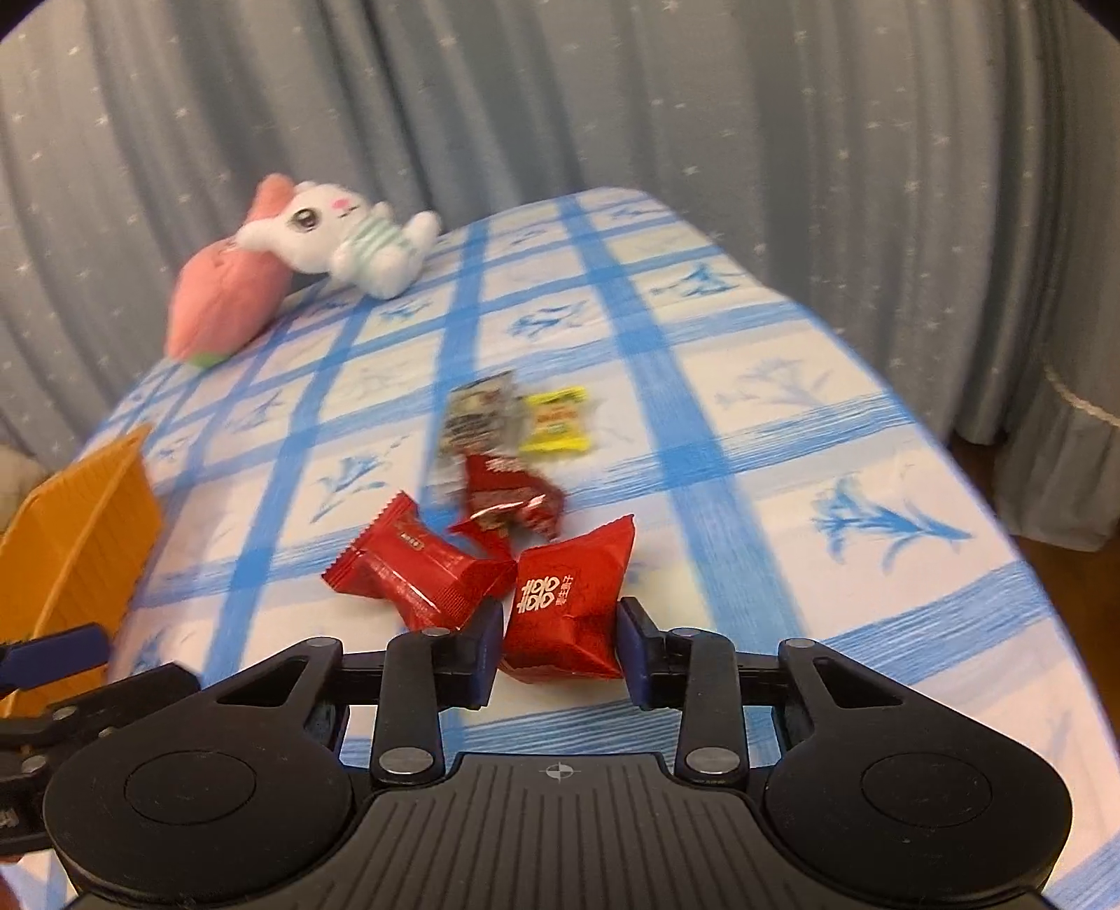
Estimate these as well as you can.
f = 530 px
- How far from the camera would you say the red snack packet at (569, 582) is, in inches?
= 5.7
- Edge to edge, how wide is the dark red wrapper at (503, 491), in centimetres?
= 2.5
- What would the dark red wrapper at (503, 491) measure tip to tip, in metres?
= 0.040
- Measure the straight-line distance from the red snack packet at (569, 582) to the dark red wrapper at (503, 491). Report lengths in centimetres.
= 7.0
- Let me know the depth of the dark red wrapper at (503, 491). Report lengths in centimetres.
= 20.5
